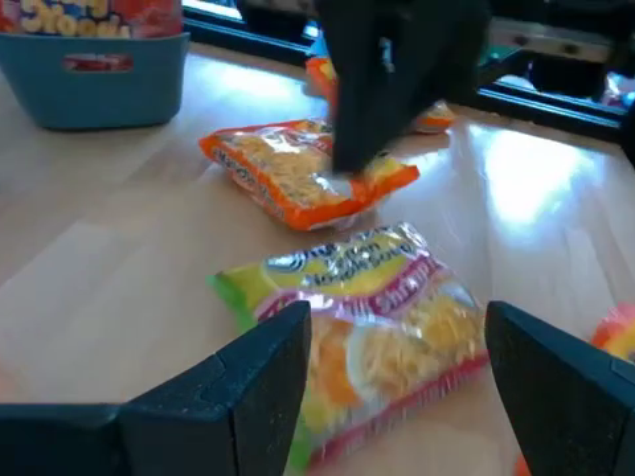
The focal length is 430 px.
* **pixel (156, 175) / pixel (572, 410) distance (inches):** 13
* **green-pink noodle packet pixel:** (360, 317)
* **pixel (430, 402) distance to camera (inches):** 9
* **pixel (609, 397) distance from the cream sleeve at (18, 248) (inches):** not in this picture
